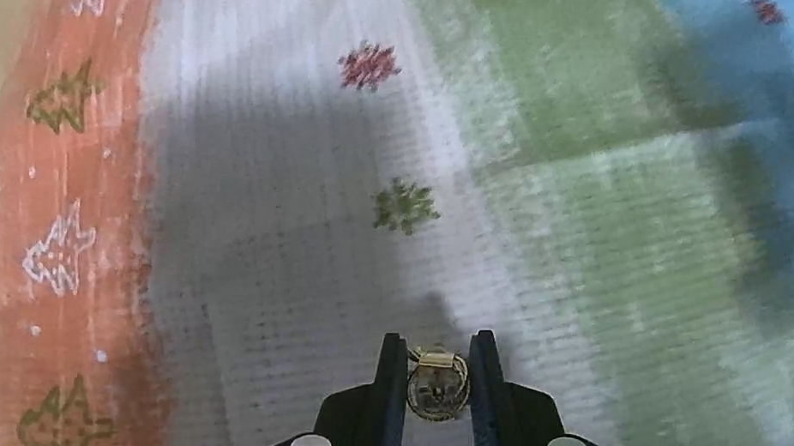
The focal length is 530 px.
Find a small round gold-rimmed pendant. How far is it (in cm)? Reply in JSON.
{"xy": [438, 393], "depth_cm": 12.0}
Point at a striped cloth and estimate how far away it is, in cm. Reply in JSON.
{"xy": [514, 18], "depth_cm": 20.1}
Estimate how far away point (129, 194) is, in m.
0.169
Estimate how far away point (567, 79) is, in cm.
19.0
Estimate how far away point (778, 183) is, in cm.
17.5
